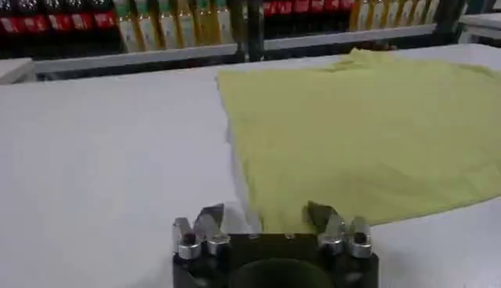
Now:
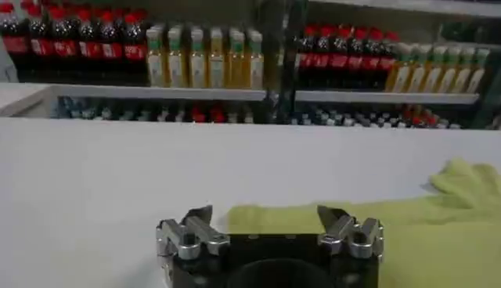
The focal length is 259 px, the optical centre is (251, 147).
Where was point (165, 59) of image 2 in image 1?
[136, 24]
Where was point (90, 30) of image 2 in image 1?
[56, 2]
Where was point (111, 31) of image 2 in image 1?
[78, 1]
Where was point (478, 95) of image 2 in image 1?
[436, 25]
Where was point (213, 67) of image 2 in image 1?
[183, 27]
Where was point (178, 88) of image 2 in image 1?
[152, 51]
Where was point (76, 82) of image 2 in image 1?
[54, 57]
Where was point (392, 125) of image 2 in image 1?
hidden
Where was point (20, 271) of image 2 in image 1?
[63, 162]
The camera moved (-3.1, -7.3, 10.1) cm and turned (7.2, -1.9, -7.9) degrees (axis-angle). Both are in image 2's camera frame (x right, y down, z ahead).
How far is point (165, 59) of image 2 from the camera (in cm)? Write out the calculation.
In image 1: (136, 24)
Lens distortion: small
Without the rotation = (136, 24) rotated by (-7.2, 1.9, 7.9) degrees = (166, 50)
Parallax in y = 50 - 59 = -9 px, too small to triangulate
Depth by eye ≈ 91.9 cm
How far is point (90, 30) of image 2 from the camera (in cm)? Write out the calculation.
In image 1: (56, 2)
Lens distortion: small
Without the rotation = (56, 2) rotated by (-7.2, 1.9, 7.9) degrees = (98, 23)
Parallax in x = 98 - 90 = 8 px, too small to triangulate
Depth by eye ≈ 84.1 cm
